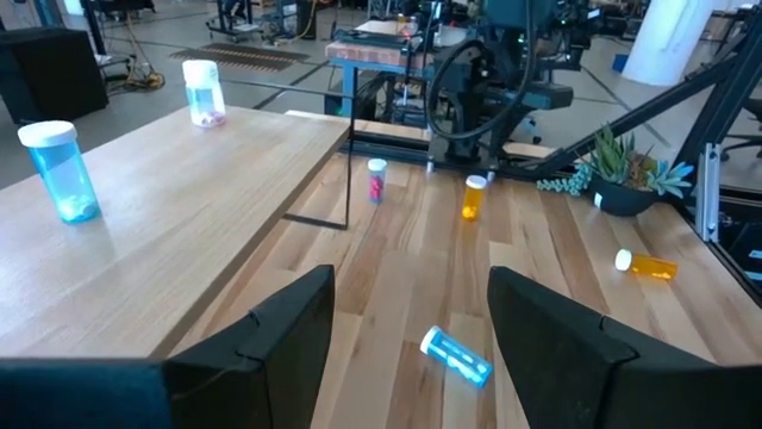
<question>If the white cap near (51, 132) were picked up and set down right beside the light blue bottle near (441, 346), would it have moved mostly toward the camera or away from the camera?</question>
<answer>Away from the camera</answer>
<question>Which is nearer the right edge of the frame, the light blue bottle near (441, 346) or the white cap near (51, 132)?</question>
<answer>The light blue bottle</answer>
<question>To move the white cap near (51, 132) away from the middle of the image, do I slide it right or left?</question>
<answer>Left</answer>
